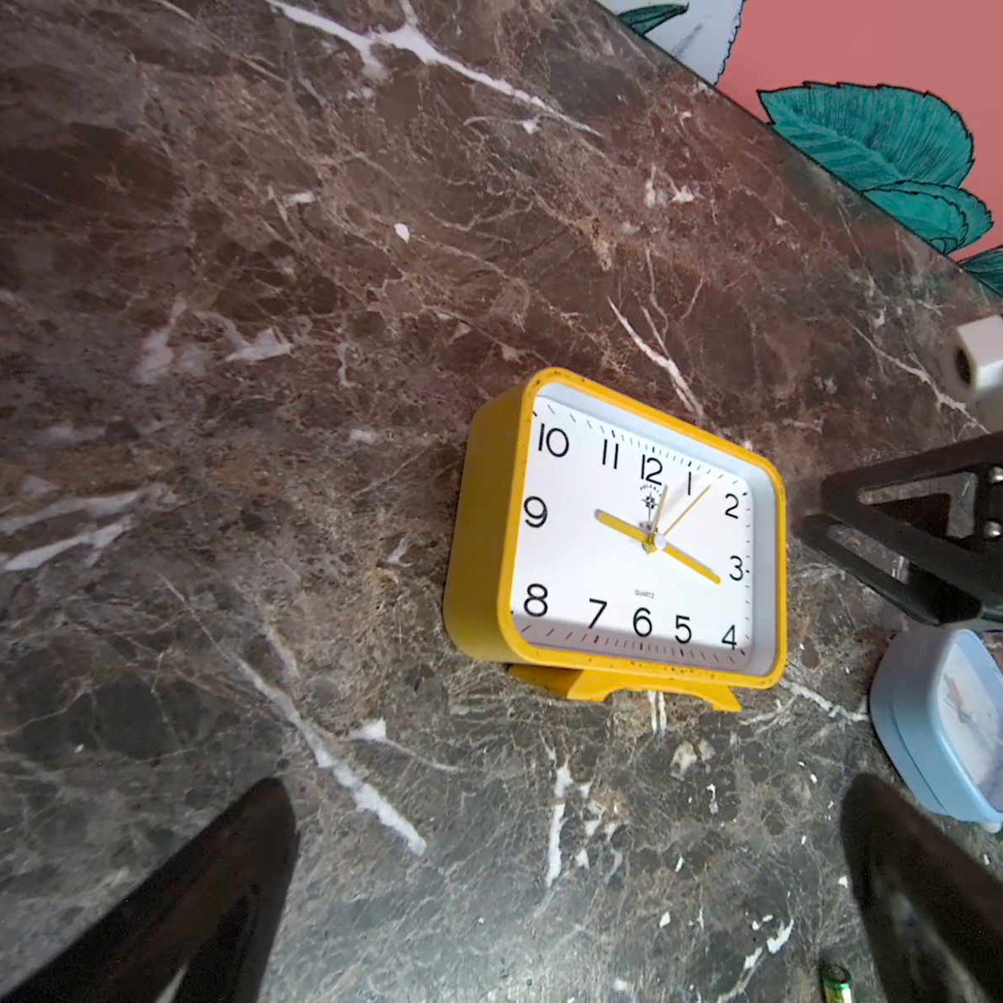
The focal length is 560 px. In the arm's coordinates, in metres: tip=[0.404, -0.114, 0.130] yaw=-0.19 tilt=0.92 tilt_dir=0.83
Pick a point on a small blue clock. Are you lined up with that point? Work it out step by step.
Small blue clock: pixel (948, 720)
Spot straight below the gripper: (367, 733)
Gap right in the image ~ 0.324 m
Gap up in the image ~ -0.012 m, after correcting for the viewing angle (in raw pixels, the point is above the landing spot)
Image right, in the arm's axes = (cos(yaw), sin(yaw)) = (cos(-0.19), sin(-0.19)) = (0.982, -0.189)
Image up, in the arm's axes = (-sin(yaw), cos(yaw)) = (0.189, 0.982)
Move = gap right * image right + gap up * image up = 0.324 * (0.982, -0.189) + (-0.012) * (0.189, 0.982) = (0.316, -0.073) m
Goal = tip + move = (0.404, -0.114) + (0.316, -0.073) = (0.720, -0.187) m
Length of the move = sqrt(0.316**2 + (-0.073)**2) = 0.324 m
Lined up (within 0.02 m)? 0.324 >= 0.02, so no
